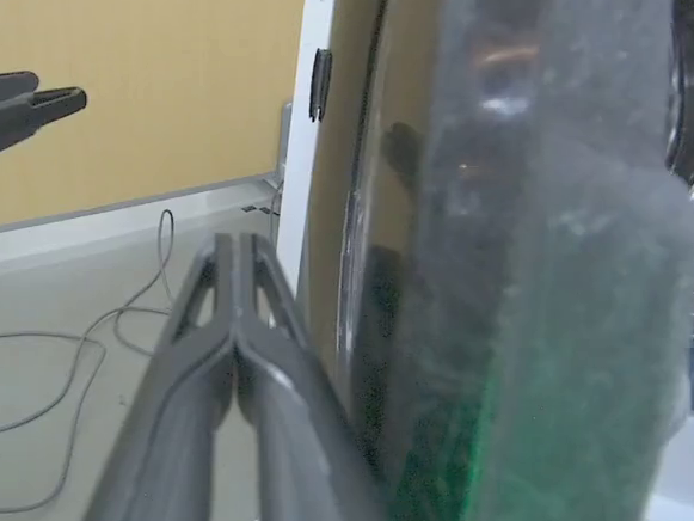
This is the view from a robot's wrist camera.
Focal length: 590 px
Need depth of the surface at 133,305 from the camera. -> About 95.5 centimeters
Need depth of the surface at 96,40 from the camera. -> About 95.6 centimeters
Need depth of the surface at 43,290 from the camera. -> About 94.6 centimeters
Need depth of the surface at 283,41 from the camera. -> About 125.8 centimeters
